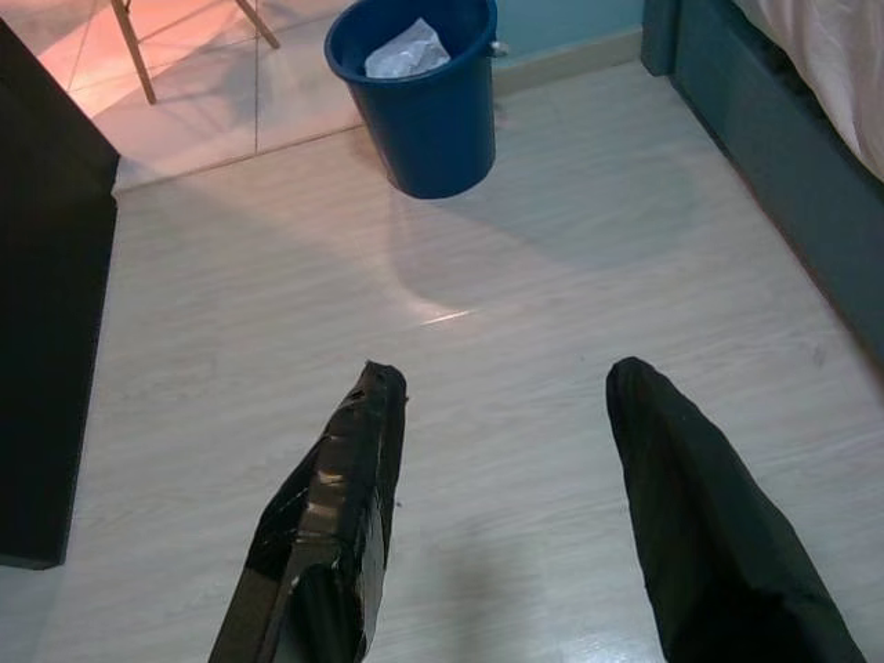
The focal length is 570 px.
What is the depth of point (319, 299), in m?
1.022
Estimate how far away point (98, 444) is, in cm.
94.8
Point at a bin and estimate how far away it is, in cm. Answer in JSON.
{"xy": [421, 95], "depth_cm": 88.3}
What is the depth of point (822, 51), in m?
0.678
